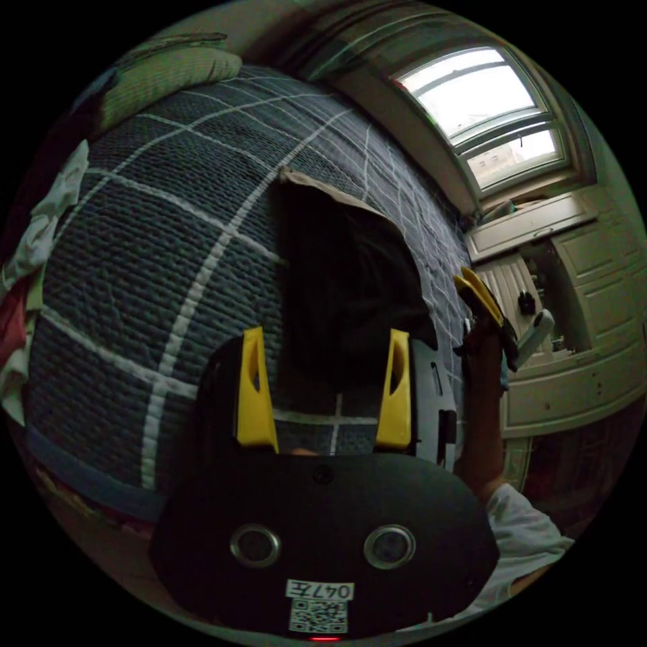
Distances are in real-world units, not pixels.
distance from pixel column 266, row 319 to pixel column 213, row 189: 20 centimeters.
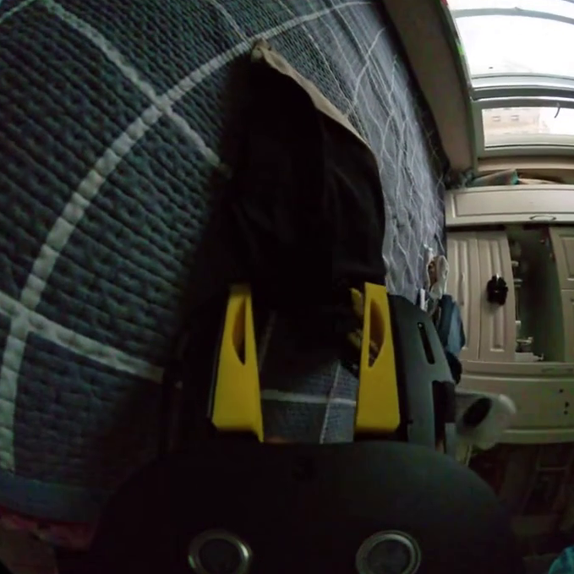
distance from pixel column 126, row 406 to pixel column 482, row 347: 204 centimeters.
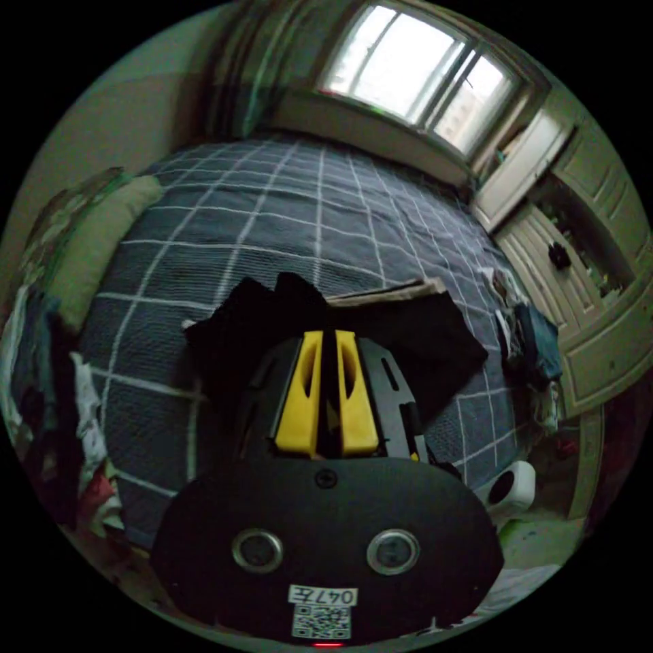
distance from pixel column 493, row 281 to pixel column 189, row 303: 142 centimeters.
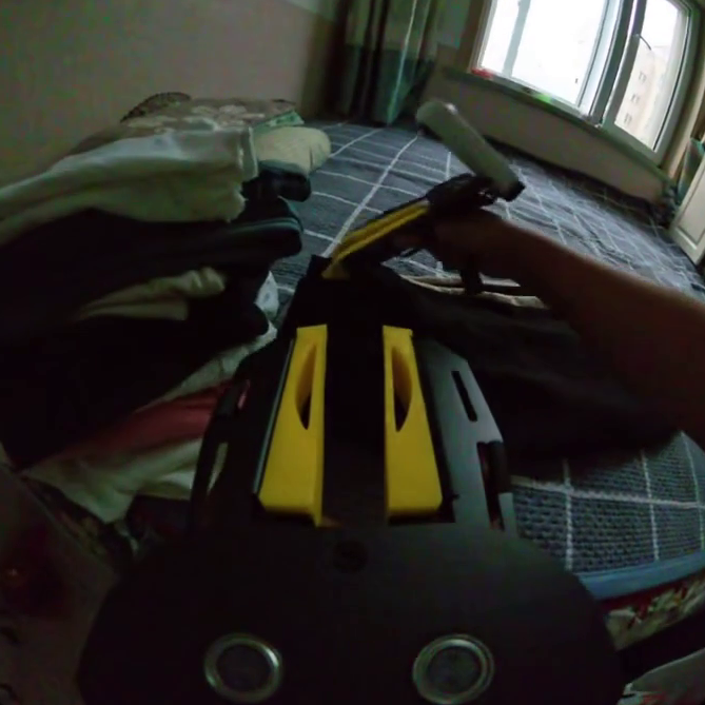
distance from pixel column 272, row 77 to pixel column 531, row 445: 159 centimeters.
